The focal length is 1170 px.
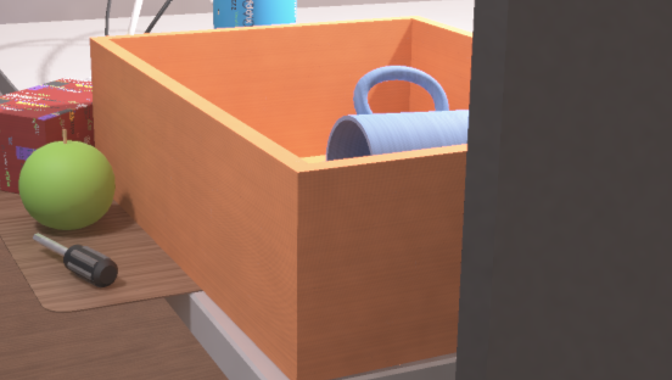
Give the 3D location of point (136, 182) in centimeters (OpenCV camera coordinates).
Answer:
(-14.6, -0.6, 86.0)

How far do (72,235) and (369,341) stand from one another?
296 millimetres

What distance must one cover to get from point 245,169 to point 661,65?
0.314m

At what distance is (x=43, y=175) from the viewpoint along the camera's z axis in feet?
2.702

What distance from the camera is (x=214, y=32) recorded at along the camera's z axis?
0.965 m

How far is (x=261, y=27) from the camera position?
988 millimetres

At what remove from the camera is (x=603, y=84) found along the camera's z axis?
38.0cm

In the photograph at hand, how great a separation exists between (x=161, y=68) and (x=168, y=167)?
7.47 inches

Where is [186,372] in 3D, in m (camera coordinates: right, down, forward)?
(-0.305, 0.372, 2.399)

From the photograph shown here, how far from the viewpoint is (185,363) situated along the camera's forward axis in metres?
2.436

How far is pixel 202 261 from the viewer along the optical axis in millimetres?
745

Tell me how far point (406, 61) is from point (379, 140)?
11.92 inches

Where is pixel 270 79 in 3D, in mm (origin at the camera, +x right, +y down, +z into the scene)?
(-56, -94, 999)

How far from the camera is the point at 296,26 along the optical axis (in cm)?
99.6

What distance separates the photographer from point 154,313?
2.676 metres

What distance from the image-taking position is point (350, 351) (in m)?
0.636

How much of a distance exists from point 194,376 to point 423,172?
182.8 centimetres
